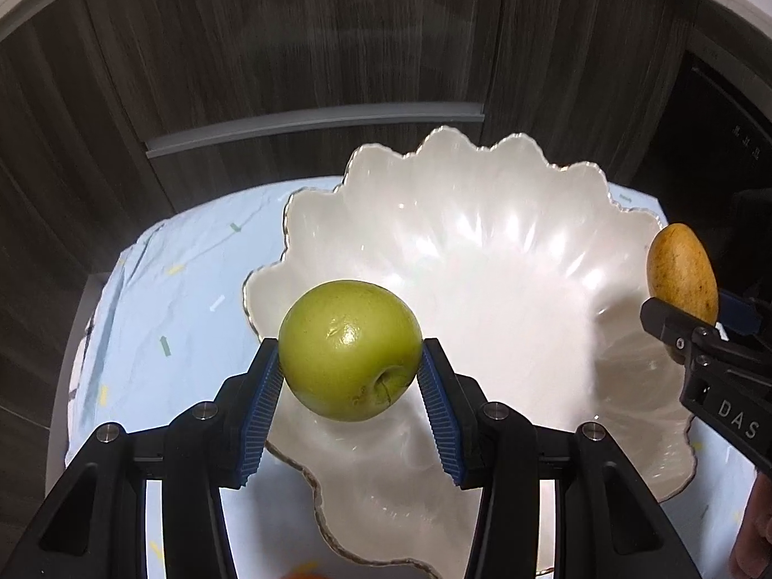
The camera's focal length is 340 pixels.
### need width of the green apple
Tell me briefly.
Around 0.045 meters, I'd say.

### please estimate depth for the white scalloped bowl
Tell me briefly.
Looks like 0.238 meters.

